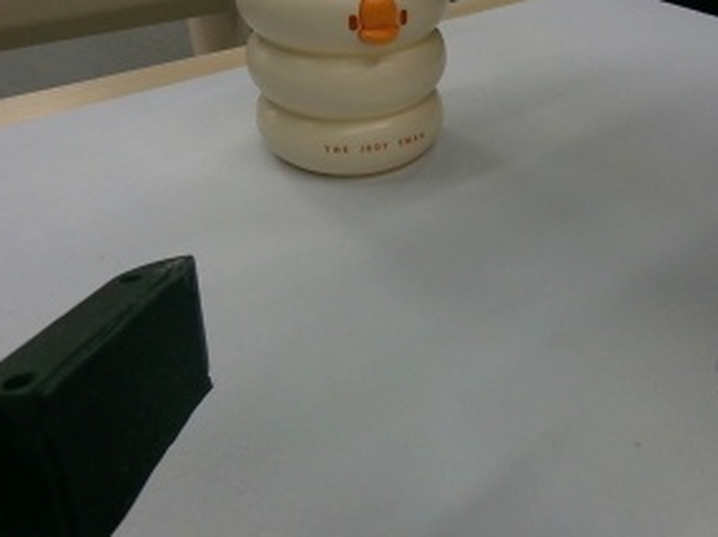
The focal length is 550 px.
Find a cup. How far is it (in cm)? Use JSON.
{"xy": [347, 43], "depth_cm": 23.6}
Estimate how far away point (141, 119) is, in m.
0.33
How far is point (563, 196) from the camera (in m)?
0.28
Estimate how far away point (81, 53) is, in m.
1.56
